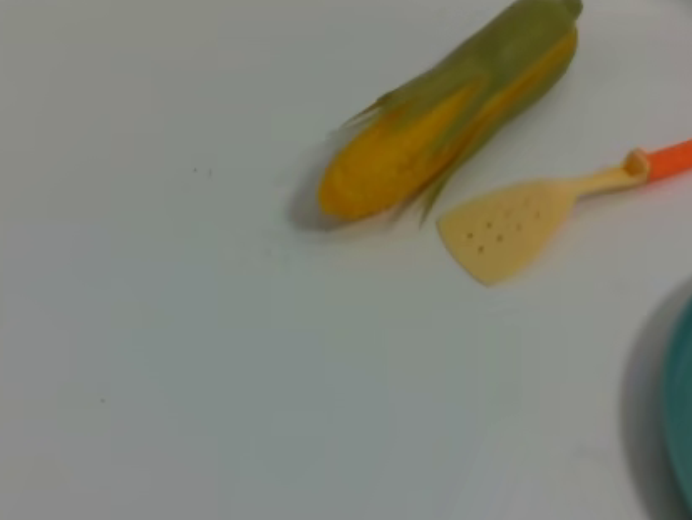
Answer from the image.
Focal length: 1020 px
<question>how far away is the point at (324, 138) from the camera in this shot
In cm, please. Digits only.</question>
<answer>54.2</answer>
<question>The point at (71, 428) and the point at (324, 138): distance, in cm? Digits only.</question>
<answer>21.0</answer>
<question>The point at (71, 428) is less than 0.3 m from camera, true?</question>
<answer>No.</answer>
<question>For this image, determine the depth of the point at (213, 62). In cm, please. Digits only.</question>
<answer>58.5</answer>
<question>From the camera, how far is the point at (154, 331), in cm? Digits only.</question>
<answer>45.0</answer>
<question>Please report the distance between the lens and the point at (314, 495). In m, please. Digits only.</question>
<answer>0.395</answer>
